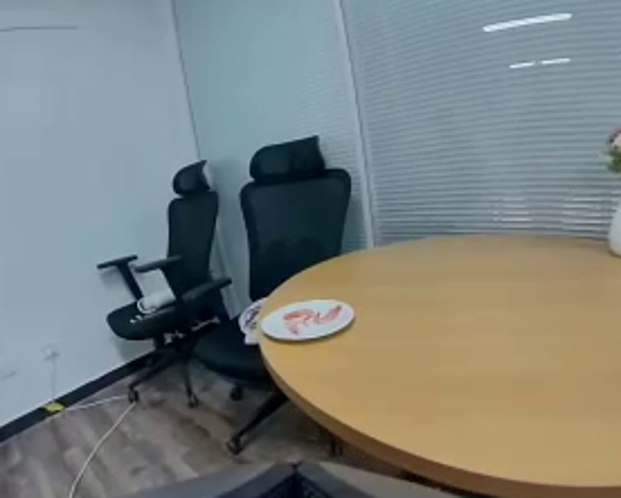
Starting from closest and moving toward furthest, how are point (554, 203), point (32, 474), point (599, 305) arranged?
1. point (599, 305)
2. point (554, 203)
3. point (32, 474)

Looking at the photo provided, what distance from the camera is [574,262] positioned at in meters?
0.665

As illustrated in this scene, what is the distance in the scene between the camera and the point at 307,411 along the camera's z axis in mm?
345

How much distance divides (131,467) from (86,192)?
1.406 metres

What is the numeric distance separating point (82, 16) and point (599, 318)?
2.543 m

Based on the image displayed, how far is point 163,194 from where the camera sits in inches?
77.17

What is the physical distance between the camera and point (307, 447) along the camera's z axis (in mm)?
1138

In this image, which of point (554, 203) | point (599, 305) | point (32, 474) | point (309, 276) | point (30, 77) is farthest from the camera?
point (30, 77)

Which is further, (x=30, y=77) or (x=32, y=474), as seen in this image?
(x=30, y=77)

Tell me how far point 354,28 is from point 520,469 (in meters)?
1.381

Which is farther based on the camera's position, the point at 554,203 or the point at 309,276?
the point at 554,203

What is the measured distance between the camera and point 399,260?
0.864m

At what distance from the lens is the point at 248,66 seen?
1530mm

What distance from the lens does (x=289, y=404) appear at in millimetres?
1400

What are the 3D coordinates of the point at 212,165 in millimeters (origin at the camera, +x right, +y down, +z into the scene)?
(-548, -478, 1872)

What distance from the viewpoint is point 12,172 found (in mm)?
1372

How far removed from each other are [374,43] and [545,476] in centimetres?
131.3

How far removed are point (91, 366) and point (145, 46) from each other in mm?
1932

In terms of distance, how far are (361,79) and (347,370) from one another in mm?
1141

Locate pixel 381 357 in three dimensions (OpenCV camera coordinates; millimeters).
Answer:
(91, 136, 412)

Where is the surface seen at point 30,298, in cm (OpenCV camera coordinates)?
(-144.1, 21.6, 142.7)

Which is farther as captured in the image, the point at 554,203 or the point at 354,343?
the point at 554,203

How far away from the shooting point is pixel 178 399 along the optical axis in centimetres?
152.0
